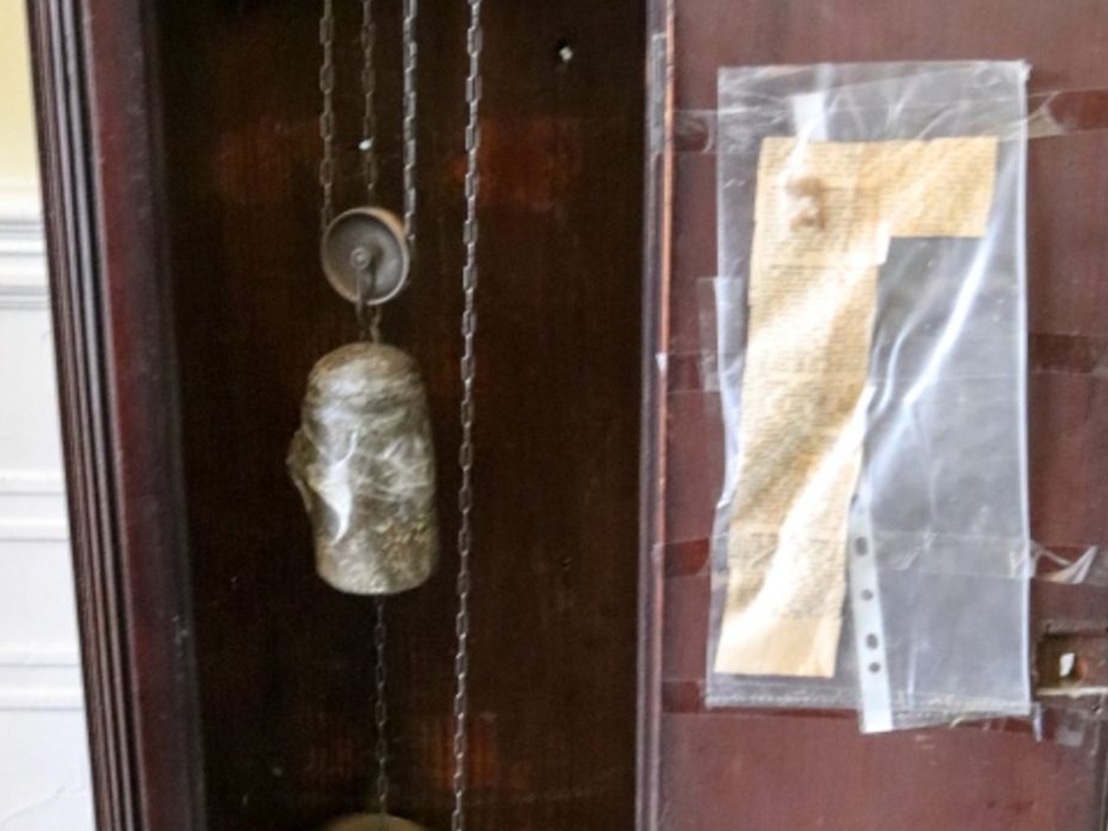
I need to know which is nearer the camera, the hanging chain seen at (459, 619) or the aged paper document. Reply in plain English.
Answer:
Looks like the aged paper document.
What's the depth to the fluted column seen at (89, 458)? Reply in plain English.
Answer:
Approximately 4.6 feet.
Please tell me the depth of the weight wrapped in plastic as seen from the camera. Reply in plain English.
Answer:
Somewhere near 4.8 feet.
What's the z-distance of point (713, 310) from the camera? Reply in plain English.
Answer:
It's roughly 4.2 feet from the lens.
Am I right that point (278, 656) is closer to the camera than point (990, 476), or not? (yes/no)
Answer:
No
